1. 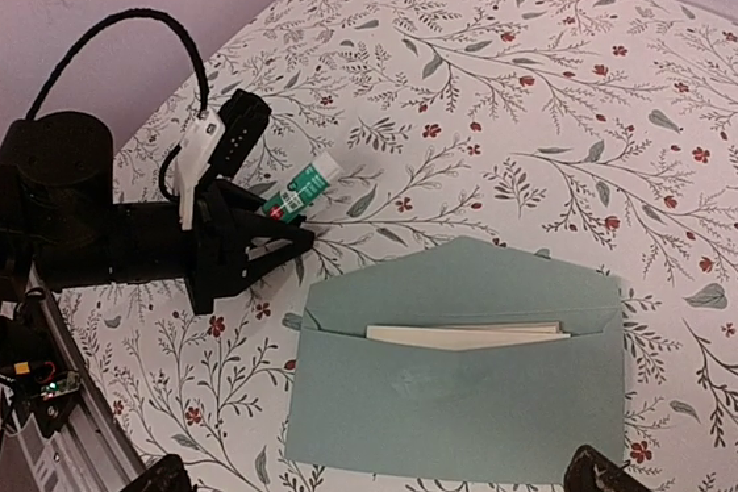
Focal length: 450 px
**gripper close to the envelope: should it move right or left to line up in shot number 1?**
right

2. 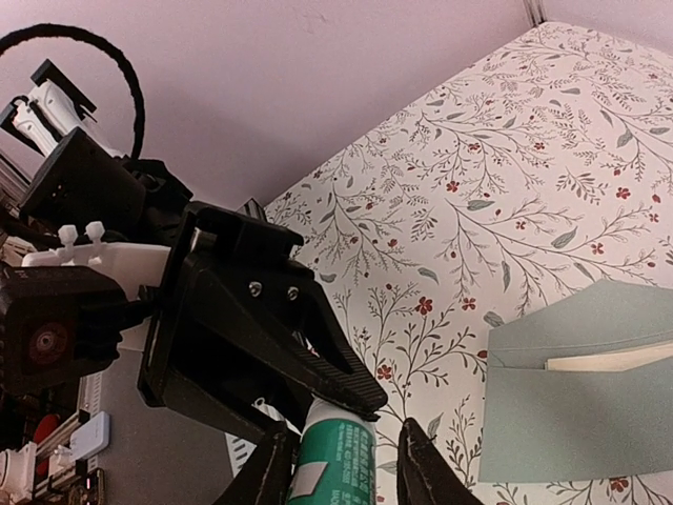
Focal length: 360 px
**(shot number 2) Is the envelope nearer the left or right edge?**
right

